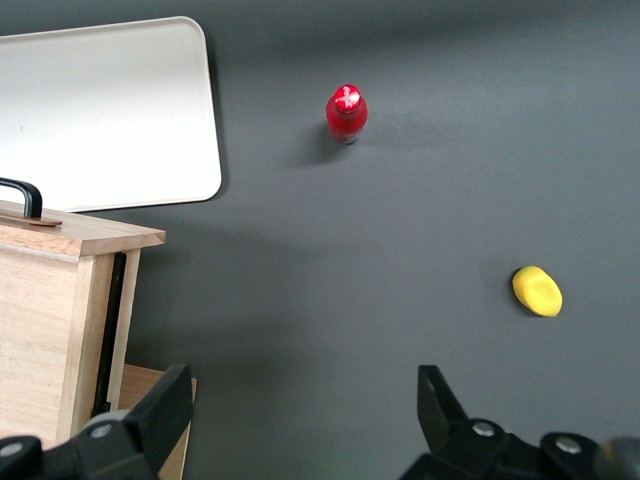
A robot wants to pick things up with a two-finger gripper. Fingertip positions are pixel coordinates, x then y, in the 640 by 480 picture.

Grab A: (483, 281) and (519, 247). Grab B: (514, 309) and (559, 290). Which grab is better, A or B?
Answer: B

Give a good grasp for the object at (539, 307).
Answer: [[511, 309], [553, 269]]

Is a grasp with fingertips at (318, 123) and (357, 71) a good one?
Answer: Yes

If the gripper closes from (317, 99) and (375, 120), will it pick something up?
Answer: Yes

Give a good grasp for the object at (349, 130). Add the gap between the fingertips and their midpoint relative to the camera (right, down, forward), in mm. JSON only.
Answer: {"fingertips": [[331, 130], [364, 79]], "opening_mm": 66, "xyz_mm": [25, -150, 427]}

